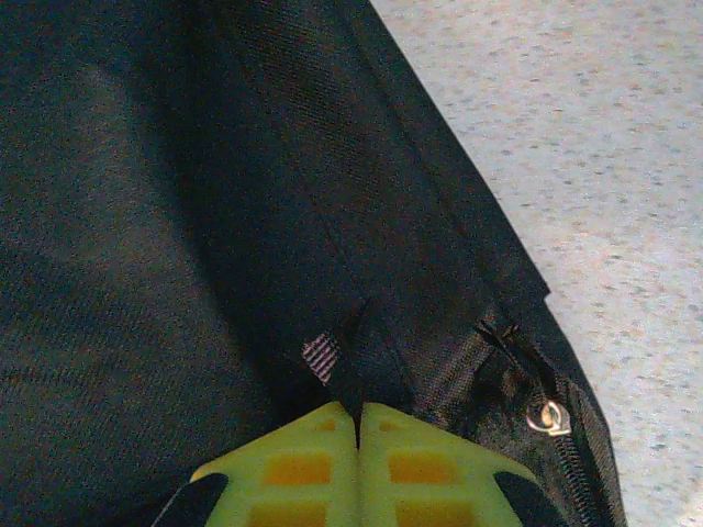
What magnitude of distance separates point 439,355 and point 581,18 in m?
0.20

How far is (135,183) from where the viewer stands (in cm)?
17.4

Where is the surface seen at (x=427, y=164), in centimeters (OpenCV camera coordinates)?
(3.7, -5.2, 21.4)

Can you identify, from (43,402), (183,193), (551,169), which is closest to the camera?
(43,402)

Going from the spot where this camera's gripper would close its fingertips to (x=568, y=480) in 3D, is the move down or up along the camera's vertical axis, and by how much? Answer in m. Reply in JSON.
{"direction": "down", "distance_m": 0.059}

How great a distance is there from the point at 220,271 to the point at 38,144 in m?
0.08

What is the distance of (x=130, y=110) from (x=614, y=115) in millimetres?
240

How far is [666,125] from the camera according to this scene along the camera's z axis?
0.23m

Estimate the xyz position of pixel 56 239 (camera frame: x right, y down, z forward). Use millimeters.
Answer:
(-113, -11, 162)

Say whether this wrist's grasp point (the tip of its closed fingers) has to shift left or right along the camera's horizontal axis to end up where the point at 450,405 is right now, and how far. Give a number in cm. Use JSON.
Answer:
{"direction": "right", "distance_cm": 4.2}

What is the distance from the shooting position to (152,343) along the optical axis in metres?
0.17

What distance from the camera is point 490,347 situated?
200mm

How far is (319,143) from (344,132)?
0.51 inches

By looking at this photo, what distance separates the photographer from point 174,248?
0.583 ft

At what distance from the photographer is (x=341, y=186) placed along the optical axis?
0.659 ft

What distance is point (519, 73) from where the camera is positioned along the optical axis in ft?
0.75

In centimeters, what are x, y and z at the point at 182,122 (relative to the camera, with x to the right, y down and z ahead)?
(-7.7, -6.6, 19.3)

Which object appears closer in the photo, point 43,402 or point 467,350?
point 43,402

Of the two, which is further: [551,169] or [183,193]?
[551,169]

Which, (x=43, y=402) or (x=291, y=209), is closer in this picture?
(x=43, y=402)

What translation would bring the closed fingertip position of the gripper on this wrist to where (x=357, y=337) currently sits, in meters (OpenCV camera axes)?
(0.001, -0.004, 0.097)

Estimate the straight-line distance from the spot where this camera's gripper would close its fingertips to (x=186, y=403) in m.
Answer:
0.10

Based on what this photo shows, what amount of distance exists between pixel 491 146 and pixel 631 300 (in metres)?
0.11

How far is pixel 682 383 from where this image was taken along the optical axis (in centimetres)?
21.7

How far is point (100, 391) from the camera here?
0.16 metres

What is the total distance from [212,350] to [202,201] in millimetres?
66

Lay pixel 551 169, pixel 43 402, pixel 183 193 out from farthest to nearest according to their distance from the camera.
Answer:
pixel 551 169 > pixel 183 193 > pixel 43 402
